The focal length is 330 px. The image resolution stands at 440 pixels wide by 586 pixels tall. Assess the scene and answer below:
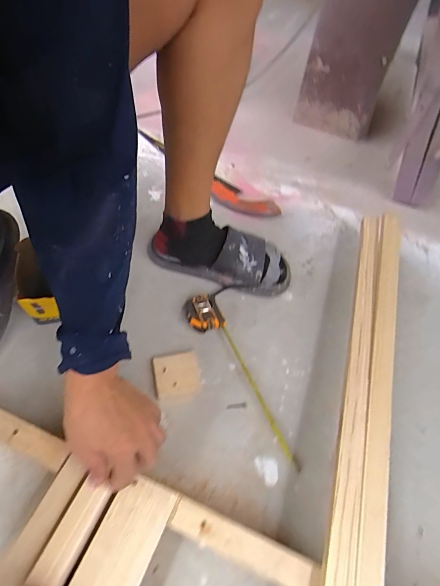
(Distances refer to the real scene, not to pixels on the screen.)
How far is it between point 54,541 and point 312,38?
1.02 metres

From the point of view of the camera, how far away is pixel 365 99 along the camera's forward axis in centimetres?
82.0

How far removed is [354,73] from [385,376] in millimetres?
699

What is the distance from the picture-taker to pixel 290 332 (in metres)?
0.64

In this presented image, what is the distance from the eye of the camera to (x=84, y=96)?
0.27 meters

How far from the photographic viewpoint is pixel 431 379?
0.57 metres

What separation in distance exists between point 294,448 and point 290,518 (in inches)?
3.60

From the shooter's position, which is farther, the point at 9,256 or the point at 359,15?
the point at 359,15

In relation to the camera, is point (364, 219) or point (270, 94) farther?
point (270, 94)

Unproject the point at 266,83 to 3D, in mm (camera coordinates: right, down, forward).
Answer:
(131, -588, 941)

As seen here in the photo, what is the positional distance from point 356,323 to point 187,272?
322mm

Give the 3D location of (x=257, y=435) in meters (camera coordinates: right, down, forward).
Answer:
(0.058, 0.221, 0.519)

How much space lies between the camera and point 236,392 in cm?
54.8

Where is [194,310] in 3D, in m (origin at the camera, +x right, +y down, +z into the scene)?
(-0.045, 0.031, 0.591)

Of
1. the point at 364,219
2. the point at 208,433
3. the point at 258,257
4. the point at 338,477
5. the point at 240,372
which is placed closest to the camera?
the point at 338,477

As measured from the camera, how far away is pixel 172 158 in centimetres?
50.7

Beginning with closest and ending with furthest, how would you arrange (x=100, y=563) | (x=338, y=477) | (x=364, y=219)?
(x=100, y=563), (x=338, y=477), (x=364, y=219)

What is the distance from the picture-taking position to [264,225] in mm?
744

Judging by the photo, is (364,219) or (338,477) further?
(364,219)

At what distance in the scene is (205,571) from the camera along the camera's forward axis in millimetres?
425

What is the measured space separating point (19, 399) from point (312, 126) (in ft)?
3.19

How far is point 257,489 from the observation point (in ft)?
1.58

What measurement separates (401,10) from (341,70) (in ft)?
0.49
